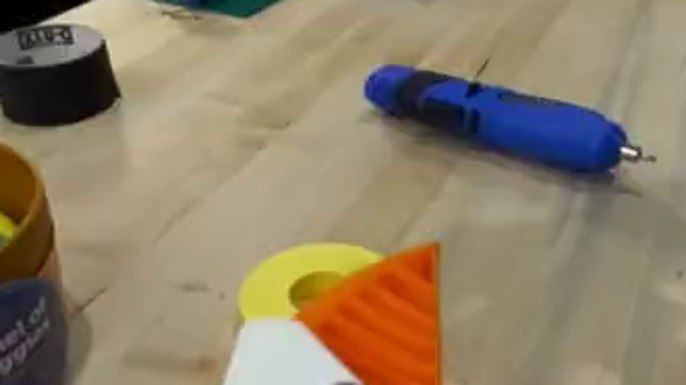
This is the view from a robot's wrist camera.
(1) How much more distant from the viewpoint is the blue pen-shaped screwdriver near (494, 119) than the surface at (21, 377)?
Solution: Approximately 19.4 cm
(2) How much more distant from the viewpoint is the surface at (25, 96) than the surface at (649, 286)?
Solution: Approximately 17.0 cm
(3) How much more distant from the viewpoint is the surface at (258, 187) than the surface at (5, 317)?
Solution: Approximately 20.5 cm
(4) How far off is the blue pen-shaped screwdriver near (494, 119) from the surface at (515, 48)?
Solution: Approximately 21.1 cm
